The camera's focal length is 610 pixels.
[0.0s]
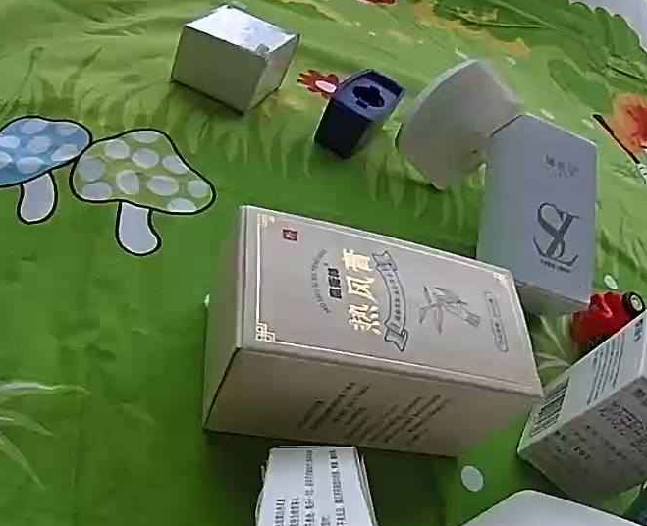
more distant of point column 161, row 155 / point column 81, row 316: Point column 161, row 155
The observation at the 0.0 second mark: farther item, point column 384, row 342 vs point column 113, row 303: Point column 113, row 303
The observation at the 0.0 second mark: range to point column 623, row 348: 7.7 in
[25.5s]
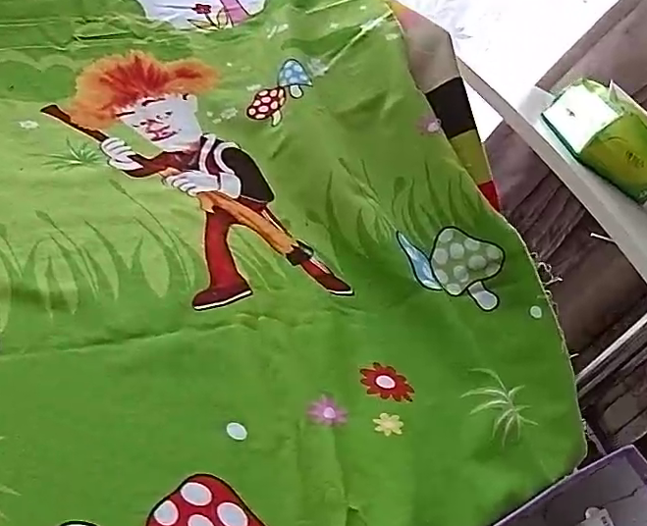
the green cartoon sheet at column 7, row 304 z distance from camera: 10.4 in
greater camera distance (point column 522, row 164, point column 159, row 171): Point column 522, row 164
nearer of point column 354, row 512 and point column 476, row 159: Point column 354, row 512
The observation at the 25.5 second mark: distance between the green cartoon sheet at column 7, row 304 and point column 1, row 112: 7.2 in
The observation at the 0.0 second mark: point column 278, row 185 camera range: 10.5 in
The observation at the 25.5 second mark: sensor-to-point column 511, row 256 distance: 17.3 in
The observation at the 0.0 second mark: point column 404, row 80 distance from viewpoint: 14.8 in
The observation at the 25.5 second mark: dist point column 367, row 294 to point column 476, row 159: 5.8 in
